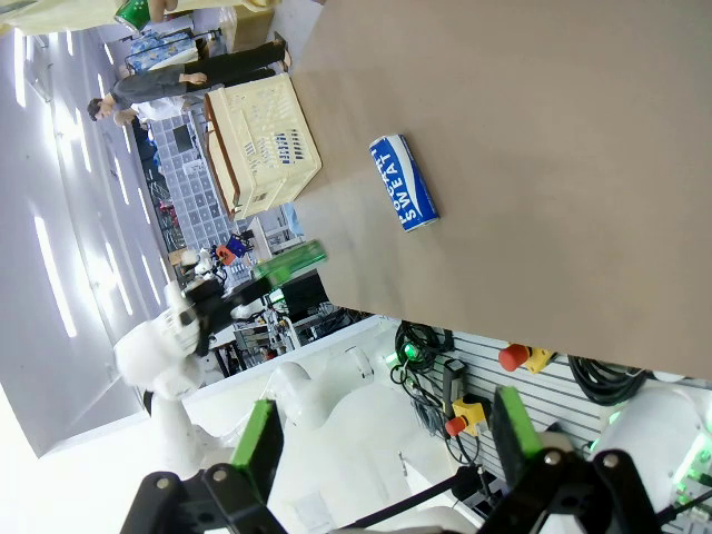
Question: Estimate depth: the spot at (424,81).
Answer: 44.2 centimetres.

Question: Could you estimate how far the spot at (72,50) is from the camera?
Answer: 313.1 centimetres.

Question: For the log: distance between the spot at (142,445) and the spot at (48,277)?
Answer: 148.7 centimetres.

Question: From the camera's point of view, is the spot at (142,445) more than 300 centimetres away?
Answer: No.

